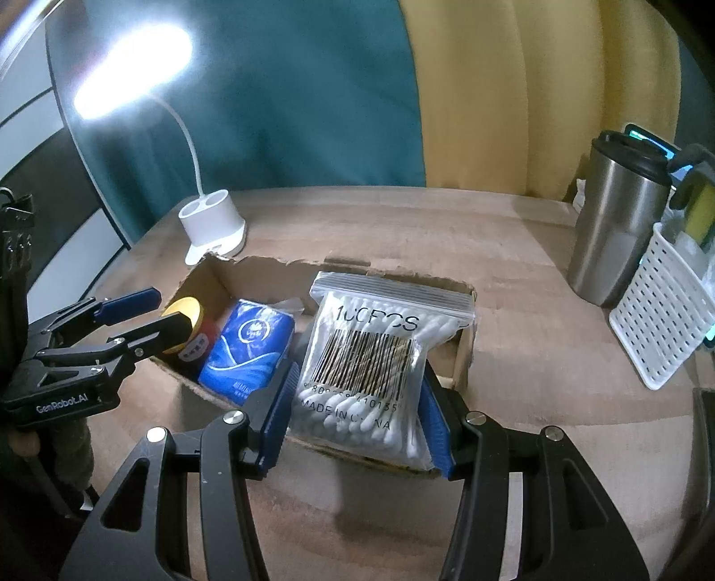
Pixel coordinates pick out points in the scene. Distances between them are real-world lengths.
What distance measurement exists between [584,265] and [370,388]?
9.82 inches

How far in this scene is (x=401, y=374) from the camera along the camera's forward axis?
0.101 metres

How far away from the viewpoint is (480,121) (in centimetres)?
29.0

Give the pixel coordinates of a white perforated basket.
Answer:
(661,322)

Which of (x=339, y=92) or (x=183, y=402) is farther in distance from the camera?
(x=339, y=92)

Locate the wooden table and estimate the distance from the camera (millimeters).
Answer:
[514,357], 198 millimeters

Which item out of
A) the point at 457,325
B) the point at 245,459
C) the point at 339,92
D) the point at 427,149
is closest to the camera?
the point at 245,459

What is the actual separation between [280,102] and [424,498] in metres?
0.514

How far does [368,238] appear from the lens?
1.133 ft

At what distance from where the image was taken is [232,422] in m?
0.070

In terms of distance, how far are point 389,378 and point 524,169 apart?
0.390 m

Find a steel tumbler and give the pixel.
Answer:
(616,232)

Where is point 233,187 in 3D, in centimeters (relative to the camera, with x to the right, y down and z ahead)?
(-26.9, -23.2, 54.1)

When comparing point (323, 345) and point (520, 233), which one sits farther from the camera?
point (520, 233)

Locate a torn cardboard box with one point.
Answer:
(467, 356)

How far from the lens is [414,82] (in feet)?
0.931

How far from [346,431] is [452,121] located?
0.382m

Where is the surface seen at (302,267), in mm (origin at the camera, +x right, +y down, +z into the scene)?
(-41, -19, 218)

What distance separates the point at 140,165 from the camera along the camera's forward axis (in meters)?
0.478

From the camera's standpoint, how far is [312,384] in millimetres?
106

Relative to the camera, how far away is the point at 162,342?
125 mm
